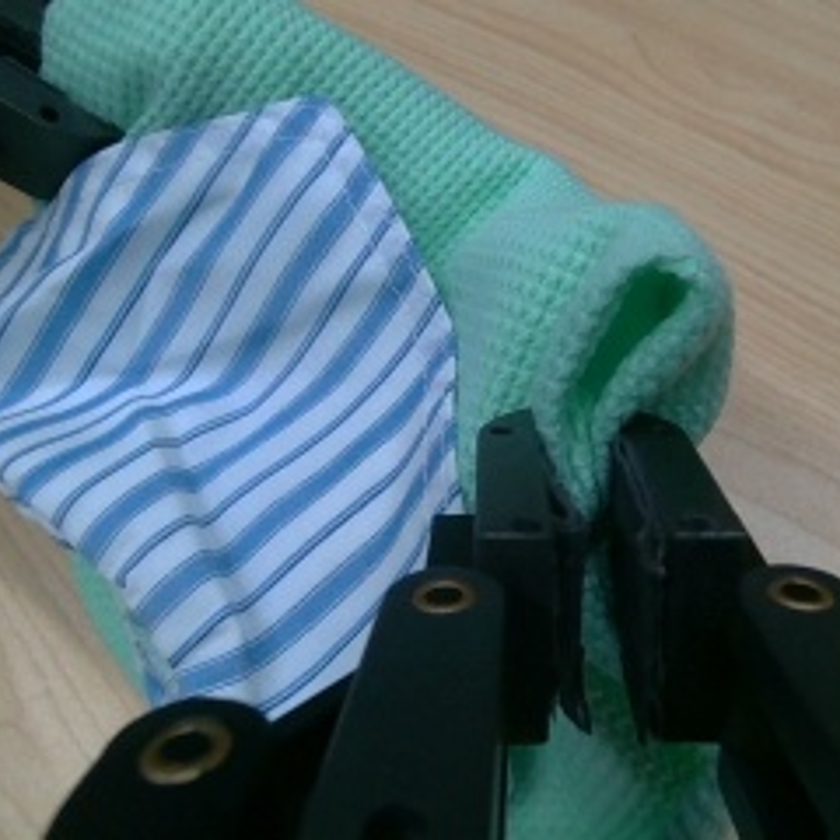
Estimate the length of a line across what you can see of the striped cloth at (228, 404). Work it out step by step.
Real span ≈ 7.2 cm
Endpoints: (80, 547), (408, 232)
Apparent span = √((408 − 80)² + (547 − 232)²) = 455 px
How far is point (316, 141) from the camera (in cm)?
12.4
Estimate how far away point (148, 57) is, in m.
0.134
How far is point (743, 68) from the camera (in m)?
0.223
